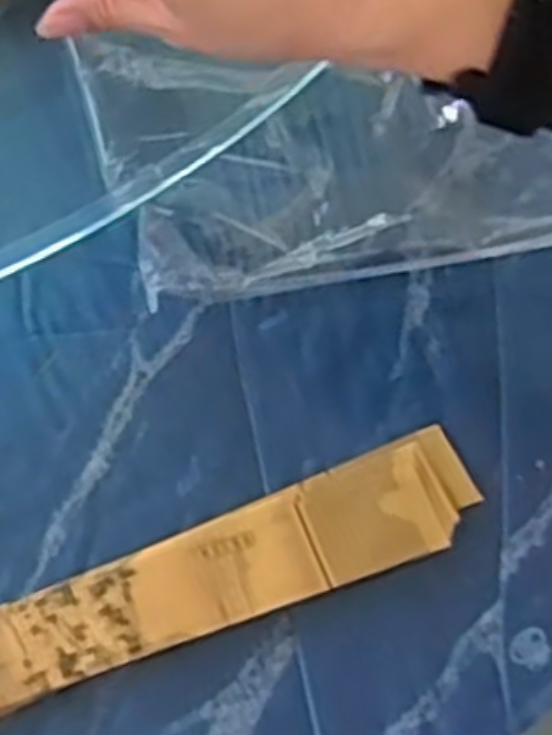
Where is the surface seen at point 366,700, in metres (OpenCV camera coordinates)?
(0.029, 0.108, 0.375)

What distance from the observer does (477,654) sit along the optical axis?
38.8cm

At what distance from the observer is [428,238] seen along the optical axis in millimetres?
451

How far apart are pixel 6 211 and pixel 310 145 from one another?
131 millimetres

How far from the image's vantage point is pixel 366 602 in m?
0.386

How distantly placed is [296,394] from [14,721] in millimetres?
151

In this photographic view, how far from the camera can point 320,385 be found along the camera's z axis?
1.375 ft

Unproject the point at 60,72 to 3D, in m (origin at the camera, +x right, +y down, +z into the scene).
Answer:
(-0.086, -0.119, 0.438)

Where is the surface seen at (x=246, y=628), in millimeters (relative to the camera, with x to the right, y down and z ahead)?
(-10, 87, 376)

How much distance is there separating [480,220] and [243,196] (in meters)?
0.095

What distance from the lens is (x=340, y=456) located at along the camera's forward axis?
0.409 meters

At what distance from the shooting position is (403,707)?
0.376 meters

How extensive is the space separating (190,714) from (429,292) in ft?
0.600

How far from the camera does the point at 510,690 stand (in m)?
0.386

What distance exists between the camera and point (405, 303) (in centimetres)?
43.9

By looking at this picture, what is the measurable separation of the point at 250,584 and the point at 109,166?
0.539 ft

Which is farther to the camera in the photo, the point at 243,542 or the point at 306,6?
the point at 243,542

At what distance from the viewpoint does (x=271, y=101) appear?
429 millimetres

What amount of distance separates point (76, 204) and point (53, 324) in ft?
0.151
